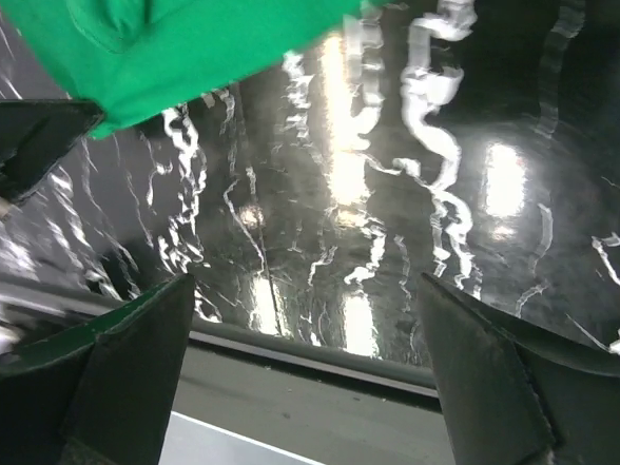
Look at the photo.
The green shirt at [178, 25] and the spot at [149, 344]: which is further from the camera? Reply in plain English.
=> My answer is the green shirt at [178, 25].
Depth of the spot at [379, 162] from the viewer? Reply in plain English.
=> I'd say 9.4 inches.
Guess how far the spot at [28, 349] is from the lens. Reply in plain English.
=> Its depth is about 3.2 inches.
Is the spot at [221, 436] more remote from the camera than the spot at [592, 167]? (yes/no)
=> Yes.
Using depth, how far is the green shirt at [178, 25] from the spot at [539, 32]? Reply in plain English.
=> Around 7.3 inches.
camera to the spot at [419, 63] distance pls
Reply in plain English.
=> It's roughly 8.1 inches from the lens.
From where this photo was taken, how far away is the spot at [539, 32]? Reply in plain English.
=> Looks like 7.1 inches.
